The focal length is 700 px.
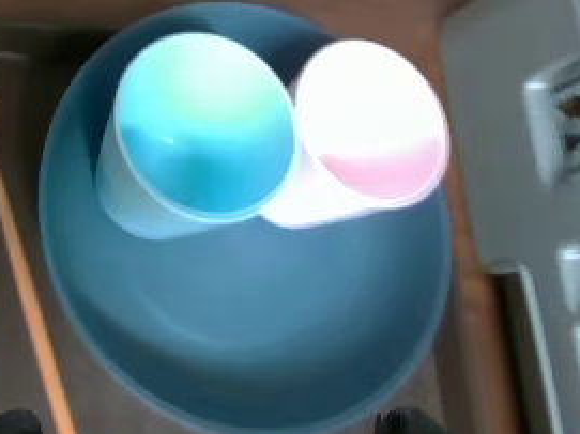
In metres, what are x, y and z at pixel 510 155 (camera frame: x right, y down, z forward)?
(0.124, -0.036, 0.410)

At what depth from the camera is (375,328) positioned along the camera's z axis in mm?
341

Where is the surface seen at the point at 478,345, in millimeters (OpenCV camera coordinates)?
(106, 73, 414)

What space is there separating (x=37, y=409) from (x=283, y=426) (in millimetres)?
107

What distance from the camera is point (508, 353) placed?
42.3 cm

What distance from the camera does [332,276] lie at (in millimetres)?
364

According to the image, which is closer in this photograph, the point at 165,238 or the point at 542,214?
the point at 165,238

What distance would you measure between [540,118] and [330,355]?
0.178 metres

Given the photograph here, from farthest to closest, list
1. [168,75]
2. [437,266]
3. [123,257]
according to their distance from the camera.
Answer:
[437,266] → [123,257] → [168,75]

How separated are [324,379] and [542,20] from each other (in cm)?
23.1

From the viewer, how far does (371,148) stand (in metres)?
0.325

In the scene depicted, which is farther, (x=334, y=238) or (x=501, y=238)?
(x=501, y=238)

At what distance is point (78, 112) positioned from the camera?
0.956 ft

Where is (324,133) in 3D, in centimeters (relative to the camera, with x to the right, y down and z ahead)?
(1.5, -3.9, 32.9)

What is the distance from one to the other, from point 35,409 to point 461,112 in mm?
301

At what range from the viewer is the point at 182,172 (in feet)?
1.073

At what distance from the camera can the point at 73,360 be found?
307 millimetres

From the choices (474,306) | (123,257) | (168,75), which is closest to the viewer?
(168,75)

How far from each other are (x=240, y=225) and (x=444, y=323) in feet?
0.428

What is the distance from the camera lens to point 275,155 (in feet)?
0.949

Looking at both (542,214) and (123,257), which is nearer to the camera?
(123,257)

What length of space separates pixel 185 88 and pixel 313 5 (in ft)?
0.534

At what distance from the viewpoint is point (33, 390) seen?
29.6cm
